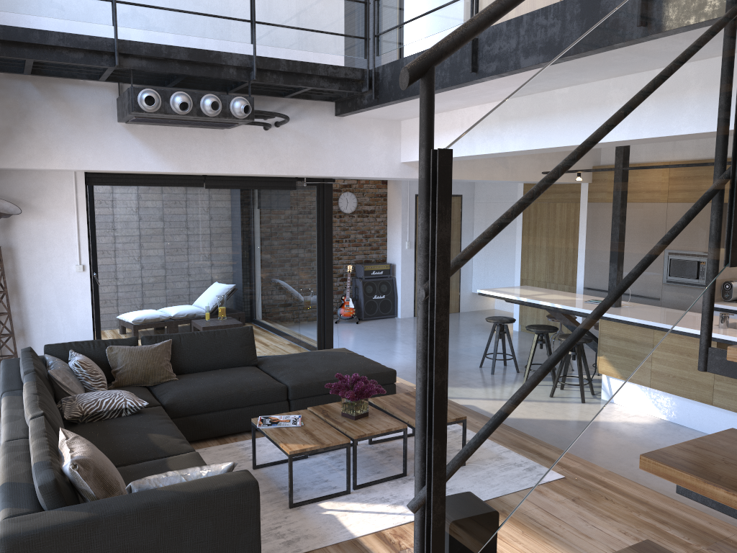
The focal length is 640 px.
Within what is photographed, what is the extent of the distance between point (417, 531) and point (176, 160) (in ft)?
17.4

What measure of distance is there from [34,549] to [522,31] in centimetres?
392

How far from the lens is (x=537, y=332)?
45.1 inches

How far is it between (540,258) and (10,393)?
392 cm

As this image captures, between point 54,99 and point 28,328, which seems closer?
point 54,99

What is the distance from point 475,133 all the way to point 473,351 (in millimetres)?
360

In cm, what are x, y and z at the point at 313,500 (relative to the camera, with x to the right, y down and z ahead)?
(-33, 127, 379)

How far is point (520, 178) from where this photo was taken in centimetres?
109

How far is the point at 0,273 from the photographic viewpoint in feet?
18.4

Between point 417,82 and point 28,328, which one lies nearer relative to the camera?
point 417,82

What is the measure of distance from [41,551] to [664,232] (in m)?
2.38

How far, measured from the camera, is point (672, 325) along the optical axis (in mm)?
1338

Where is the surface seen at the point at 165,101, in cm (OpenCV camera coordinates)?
(-161, -146, 506)

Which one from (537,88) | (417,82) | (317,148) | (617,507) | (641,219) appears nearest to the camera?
(537,88)

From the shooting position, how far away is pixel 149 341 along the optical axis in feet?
17.1

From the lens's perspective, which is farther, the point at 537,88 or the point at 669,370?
the point at 669,370

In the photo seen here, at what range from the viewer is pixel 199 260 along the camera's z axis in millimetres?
7009

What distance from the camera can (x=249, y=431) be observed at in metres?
4.99

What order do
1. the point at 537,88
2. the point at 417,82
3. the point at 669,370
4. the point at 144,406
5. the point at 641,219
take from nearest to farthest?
the point at 537,88
the point at 641,219
the point at 144,406
the point at 417,82
the point at 669,370

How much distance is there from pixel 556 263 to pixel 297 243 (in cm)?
620

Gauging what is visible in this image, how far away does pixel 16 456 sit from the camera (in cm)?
301

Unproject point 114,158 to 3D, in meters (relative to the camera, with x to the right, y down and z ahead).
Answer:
(-2.22, -1.12, 5.58)

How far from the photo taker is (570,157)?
114 cm
